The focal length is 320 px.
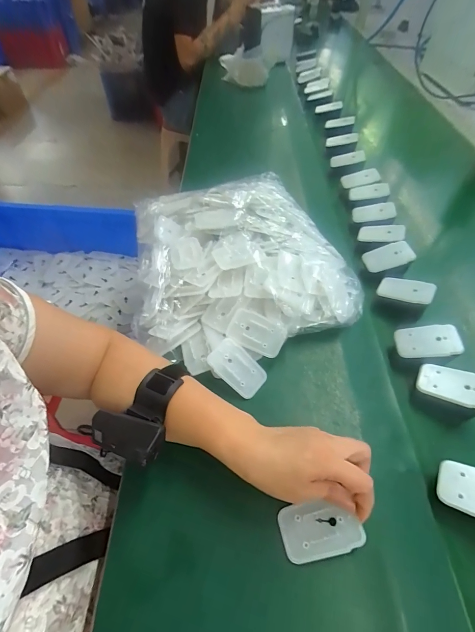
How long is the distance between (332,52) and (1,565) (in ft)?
4.34

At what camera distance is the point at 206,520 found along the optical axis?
0.30 meters

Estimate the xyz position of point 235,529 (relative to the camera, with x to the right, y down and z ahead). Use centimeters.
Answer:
(-0.2, 19.8, 29.5)

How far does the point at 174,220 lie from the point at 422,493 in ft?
1.53

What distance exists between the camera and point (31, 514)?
0.728ft

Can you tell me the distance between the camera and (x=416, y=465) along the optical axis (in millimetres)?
322

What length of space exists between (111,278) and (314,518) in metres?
0.61

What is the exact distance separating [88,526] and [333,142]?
2.595 ft

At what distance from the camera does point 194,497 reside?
0.31 meters

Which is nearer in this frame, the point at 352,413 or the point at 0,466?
the point at 0,466

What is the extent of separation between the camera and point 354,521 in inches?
11.04

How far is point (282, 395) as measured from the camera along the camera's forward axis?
0.38 m

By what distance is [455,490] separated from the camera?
0.29 meters

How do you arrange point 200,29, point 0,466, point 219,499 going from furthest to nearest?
point 200,29, point 219,499, point 0,466

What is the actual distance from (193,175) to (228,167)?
0.20m

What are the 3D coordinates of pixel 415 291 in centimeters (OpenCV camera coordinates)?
(23.7, -3.3, 42.4)

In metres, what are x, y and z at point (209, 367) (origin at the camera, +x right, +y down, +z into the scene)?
(-0.033, 0.060, 0.372)

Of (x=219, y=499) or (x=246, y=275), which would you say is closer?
(x=219, y=499)

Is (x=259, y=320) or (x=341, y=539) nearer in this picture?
(x=341, y=539)

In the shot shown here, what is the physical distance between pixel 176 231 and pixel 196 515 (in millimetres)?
372

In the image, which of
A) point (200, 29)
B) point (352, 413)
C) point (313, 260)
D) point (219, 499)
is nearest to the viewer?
point (219, 499)

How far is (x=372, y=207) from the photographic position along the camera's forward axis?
53.6 centimetres

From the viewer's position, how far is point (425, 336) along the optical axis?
0.38m
